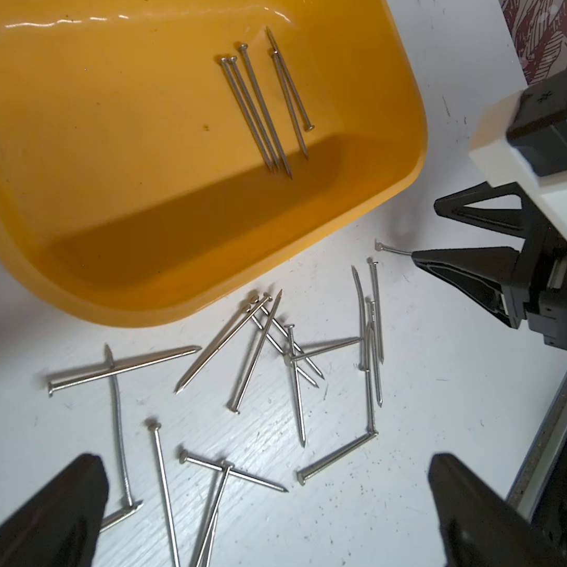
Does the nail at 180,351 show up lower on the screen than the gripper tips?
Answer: no
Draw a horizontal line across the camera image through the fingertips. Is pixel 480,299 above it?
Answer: yes
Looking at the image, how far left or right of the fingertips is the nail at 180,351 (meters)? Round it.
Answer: left 0.05 m
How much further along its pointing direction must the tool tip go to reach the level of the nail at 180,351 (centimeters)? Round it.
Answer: approx. 9 cm
